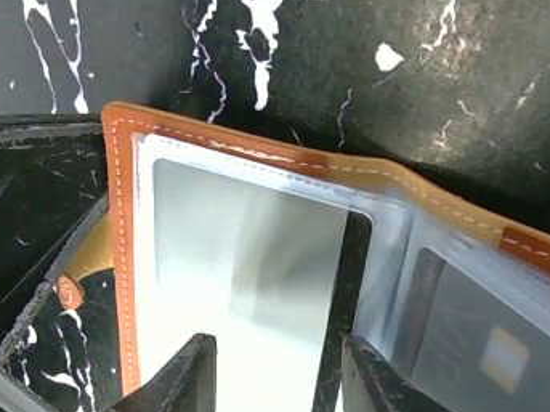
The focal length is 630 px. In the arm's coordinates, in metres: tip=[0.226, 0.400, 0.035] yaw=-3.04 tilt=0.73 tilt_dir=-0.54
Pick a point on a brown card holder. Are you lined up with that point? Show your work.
Brown card holder: pixel (387, 241)
Where the gripper would land if lowered straight down: (298, 339)
Offset right in the picture: about 0.020 m
Offset up in the picture: about 0.029 m
Picture right, in the arm's axes = (cos(yaw), sin(yaw)) = (cos(-3.04), sin(-3.04)) = (-0.995, -0.101)
Picture up, in the arm's axes = (-sin(yaw), cos(yaw)) = (0.101, -0.995)
Move = offset right * picture right + offset up * picture up = 0.020 * (-0.995, -0.101) + 0.029 * (0.101, -0.995) = (-0.017, -0.031) m
Goal = tip + move = (0.226, 0.400) + (-0.017, -0.031) = (0.209, 0.369) m
Length of the move = sqrt((-0.017)^2 + (-0.031)^2) = 0.035 m
Lined up (within 0.02 m)? 0.035 >= 0.02, so no
